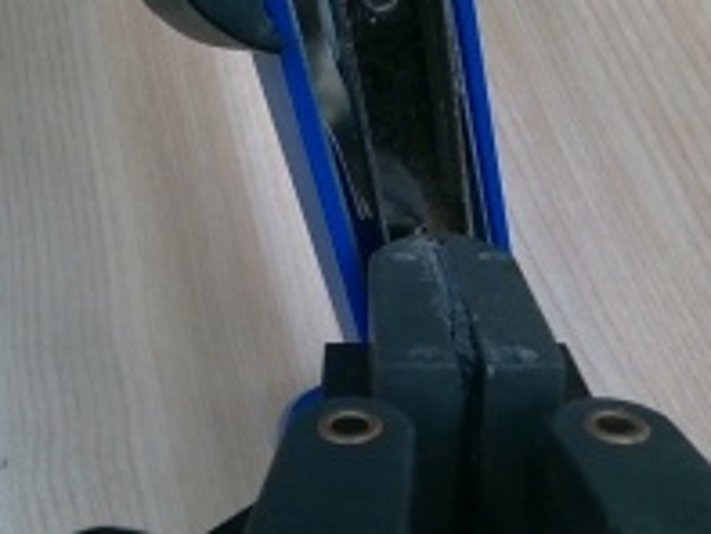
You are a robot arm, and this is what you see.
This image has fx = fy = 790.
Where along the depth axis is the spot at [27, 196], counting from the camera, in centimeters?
Roughly 17.0cm from the viewpoint.

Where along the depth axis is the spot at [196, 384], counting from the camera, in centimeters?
Roughly 15.6cm from the viewpoint.

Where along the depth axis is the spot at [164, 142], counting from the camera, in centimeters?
Roughly 17.8cm from the viewpoint.

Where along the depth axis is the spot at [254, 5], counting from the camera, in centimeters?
Roughly 8.6cm from the viewpoint.

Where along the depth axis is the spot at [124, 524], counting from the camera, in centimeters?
Roughly 14.4cm from the viewpoint.

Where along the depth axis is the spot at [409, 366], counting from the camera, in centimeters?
Roughly 7.5cm from the viewpoint.

